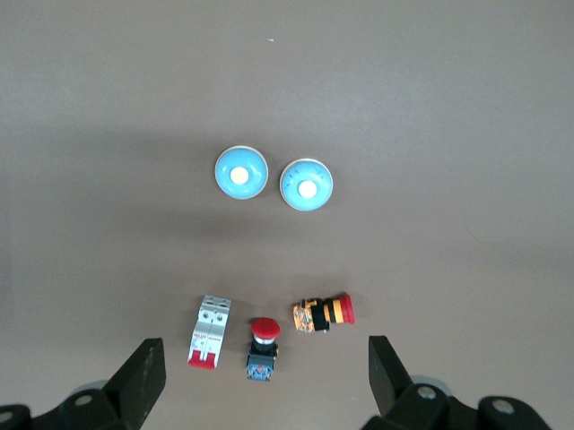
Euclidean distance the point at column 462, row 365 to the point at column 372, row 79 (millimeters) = 414
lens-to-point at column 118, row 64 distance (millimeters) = 393
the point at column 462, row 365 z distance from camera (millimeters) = 494
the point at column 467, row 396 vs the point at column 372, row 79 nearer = point at column 372, row 79
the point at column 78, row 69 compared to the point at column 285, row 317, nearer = point at column 78, row 69
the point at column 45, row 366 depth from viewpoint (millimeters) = 489
